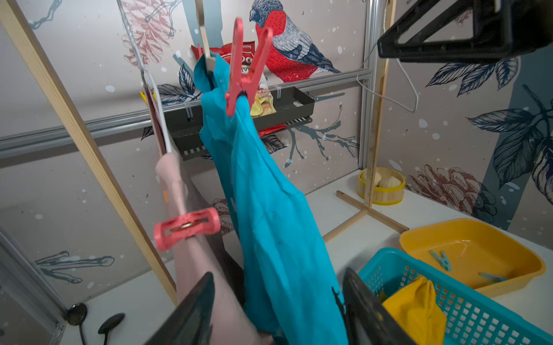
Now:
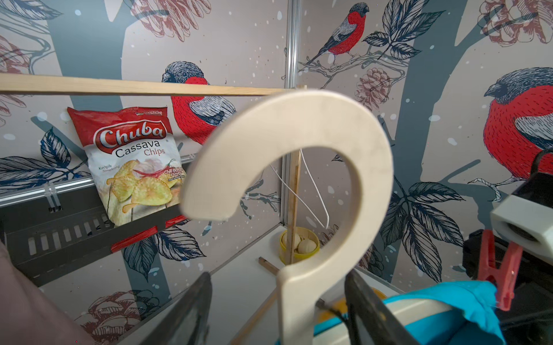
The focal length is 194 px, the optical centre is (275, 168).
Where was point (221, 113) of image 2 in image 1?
[299, 47]
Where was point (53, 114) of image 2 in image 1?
[183, 52]
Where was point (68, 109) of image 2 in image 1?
[191, 47]
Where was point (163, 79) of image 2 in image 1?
[250, 16]
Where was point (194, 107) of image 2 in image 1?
[275, 42]
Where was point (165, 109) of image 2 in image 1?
[253, 43]
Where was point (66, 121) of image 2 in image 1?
[191, 57]
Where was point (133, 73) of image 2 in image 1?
[228, 11]
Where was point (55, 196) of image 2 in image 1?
[190, 108]
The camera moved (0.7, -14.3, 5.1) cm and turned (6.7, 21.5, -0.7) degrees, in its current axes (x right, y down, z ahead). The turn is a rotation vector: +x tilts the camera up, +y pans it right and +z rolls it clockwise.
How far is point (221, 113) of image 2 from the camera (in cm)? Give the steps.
Same point in image 1: (299, 47)
Lens distortion: small, but non-square pixels can throw off triangulation
Depth ≈ 65.2 cm
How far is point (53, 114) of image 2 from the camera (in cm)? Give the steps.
Same point in image 1: (183, 52)
Lens distortion: small, but non-square pixels can throw off triangulation
Depth ≈ 37.3 cm
